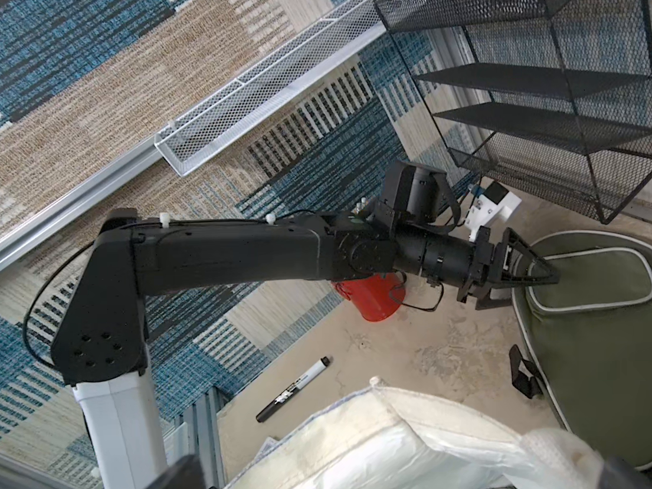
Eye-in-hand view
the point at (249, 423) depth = 71.3 centimetres
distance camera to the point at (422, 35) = 73.5 centimetres
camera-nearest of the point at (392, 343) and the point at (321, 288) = the point at (392, 343)
